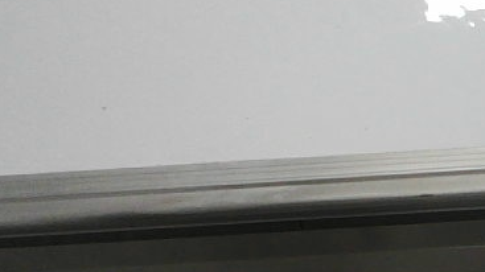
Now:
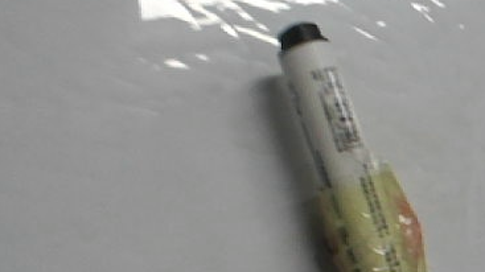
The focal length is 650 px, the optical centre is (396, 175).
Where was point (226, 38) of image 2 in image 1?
out of view
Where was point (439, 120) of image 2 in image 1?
out of view
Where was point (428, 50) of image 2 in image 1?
out of view
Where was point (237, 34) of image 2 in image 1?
out of view
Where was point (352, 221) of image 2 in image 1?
out of view
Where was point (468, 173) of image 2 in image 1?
out of view
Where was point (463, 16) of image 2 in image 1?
out of view
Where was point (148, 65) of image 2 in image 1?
out of view
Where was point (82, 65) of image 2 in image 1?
out of view
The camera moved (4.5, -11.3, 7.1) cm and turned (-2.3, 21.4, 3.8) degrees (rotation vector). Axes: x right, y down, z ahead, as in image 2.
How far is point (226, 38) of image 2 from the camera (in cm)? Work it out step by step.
Same point in image 1: out of view, so can't triangulate
Estimated depth ≈ 19.6 cm
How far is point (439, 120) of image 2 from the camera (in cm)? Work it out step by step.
Same point in image 1: out of view, so can't triangulate
Estimated depth ≈ 21.5 cm
